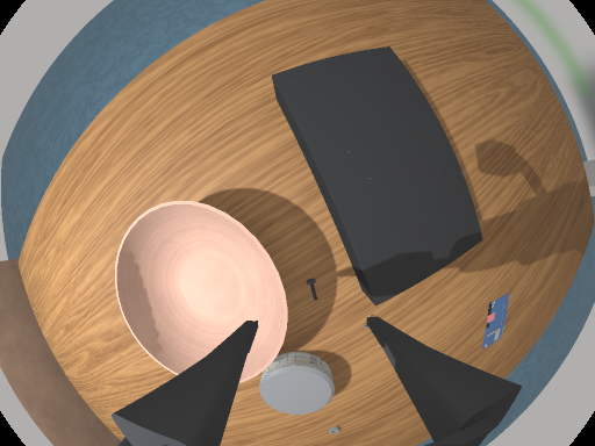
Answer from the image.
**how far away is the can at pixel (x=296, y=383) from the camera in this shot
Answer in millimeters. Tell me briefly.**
From the lens, the can at pixel (x=296, y=383) is about 190 mm away.

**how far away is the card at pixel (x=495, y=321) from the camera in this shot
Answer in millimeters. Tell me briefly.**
From the lens, the card at pixel (x=495, y=321) is about 219 mm away.

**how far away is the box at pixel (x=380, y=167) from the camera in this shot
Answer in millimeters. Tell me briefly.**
From the lens, the box at pixel (x=380, y=167) is about 173 mm away.

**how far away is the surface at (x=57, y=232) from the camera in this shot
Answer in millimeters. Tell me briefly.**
From the lens, the surface at (x=57, y=232) is about 231 mm away.

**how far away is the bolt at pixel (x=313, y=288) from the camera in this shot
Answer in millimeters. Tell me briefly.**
From the lens, the bolt at pixel (x=313, y=288) is about 218 mm away.

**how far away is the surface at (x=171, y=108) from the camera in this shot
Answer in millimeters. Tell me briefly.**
From the lens, the surface at (x=171, y=108) is about 225 mm away.

